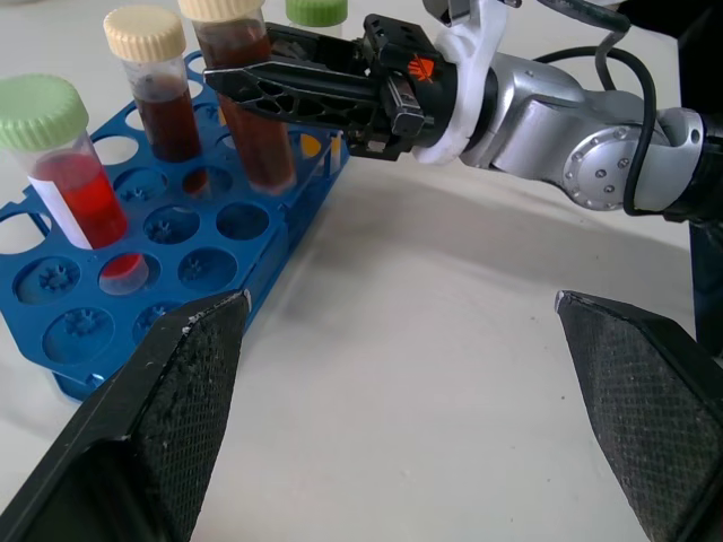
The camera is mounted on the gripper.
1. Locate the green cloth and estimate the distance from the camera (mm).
I can't spot any green cloth.
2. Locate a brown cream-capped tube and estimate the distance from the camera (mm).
x=160, y=92, 222mm
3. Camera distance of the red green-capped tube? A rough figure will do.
184mm
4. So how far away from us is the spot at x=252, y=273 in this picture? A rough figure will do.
231mm
